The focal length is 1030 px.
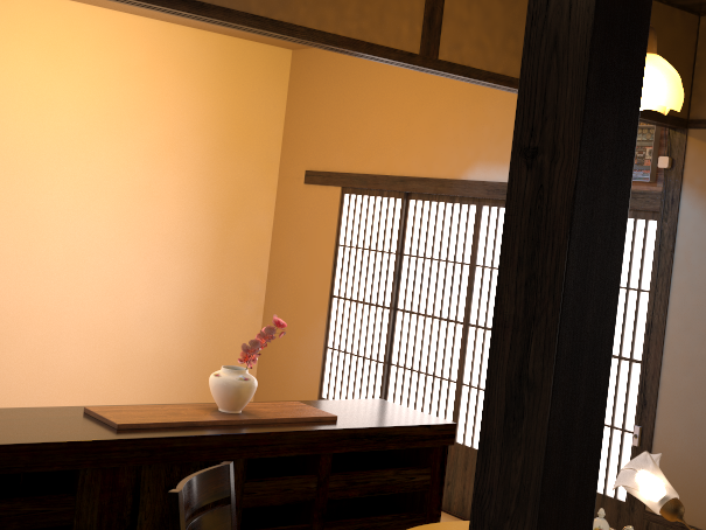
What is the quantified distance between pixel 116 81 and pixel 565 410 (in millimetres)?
6422

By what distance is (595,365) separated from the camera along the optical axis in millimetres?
1313

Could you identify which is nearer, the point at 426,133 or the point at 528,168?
the point at 528,168

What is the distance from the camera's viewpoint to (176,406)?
398cm

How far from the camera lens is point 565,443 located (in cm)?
129

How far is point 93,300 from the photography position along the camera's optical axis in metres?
7.31

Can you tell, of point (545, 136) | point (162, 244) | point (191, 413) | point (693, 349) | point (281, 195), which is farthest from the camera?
point (281, 195)

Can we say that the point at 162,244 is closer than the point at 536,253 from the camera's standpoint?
No

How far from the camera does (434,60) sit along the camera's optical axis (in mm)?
4325

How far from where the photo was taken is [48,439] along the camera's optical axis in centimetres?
330

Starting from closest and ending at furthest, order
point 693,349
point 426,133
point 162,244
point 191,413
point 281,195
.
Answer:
point 191,413, point 693,349, point 426,133, point 162,244, point 281,195

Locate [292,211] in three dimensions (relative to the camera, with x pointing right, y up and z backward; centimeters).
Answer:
(-48, 42, -808)

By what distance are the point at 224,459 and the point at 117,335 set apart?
3.95m

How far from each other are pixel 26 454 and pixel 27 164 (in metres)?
4.03

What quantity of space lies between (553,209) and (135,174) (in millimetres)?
6427

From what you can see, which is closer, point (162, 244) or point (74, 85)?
point (74, 85)

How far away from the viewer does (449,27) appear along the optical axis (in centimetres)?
437

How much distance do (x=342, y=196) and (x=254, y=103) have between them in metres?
1.09

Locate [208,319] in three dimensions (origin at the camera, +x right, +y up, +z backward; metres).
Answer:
(-1.12, -0.42, -7.97)

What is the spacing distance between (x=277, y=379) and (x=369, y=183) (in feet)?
5.85

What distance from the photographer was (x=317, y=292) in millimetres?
7786

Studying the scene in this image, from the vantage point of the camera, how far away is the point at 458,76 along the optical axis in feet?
14.6

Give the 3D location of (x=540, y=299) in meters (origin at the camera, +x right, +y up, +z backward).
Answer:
(0.23, -0.04, -1.28)
